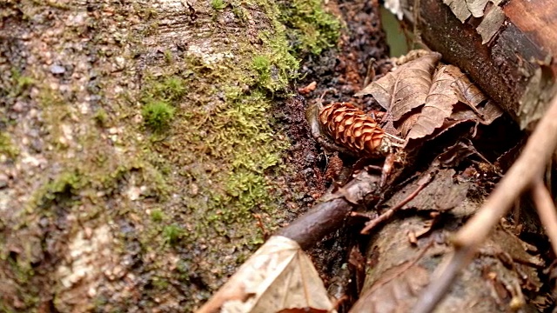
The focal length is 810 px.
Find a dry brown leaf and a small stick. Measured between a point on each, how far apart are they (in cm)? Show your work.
Dry brown leaf: pixel (404, 86), depth ~ 30.0 cm
Small stick: pixel (398, 206), depth ~ 25.7 cm
Gap across the image ~ 4.3 cm
Depth gap = 30.0 - 25.7 = 4.3 cm
Distance = sqrt(gap across the image**2 + depth gap**2) = sqrt(4.3**2 + 4.3**2) = 6.1 cm
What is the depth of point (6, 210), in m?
0.237
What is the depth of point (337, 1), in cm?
35.0
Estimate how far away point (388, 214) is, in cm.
25.7
